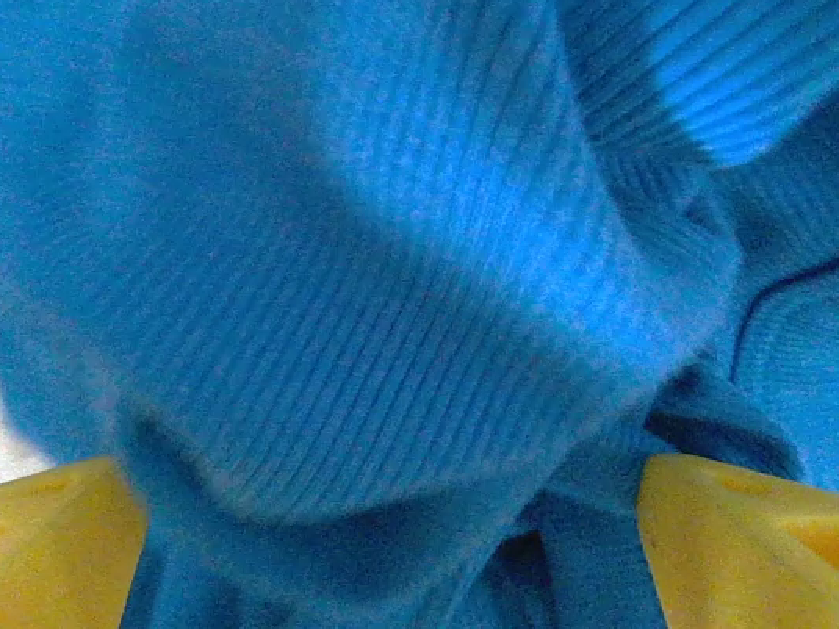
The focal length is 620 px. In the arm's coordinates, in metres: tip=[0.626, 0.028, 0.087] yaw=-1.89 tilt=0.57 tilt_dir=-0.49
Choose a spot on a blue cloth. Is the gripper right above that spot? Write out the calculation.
Blue cloth: at (424, 152)
Spot straight below the gripper: (392, 487)
Error right in the image ≈ 0.000 m
Error up in the image ≈ 0.042 m
Image right, in the arm's axes = (cos(yaw), sin(yaw)) = (cos(-1.89), sin(-1.89)) = (-0.314, -0.949)
Image up, in the arm's axes = (-sin(yaw), cos(yaw)) = (0.949, -0.314)
Move = error right × image right + error up × image up = 0.000 × (-0.314, -0.949) + 0.042 × (0.949, -0.314) = (0.040, -0.013) m
New position = tip + move = (0.626, 0.028) + (0.040, -0.013) = (0.666, 0.015) m
Distance to move = √(0.040² + (-0.013)²) = 0.042 m
Lined up (within 0.02 m)? 0.042 ≥ 0.02, so no
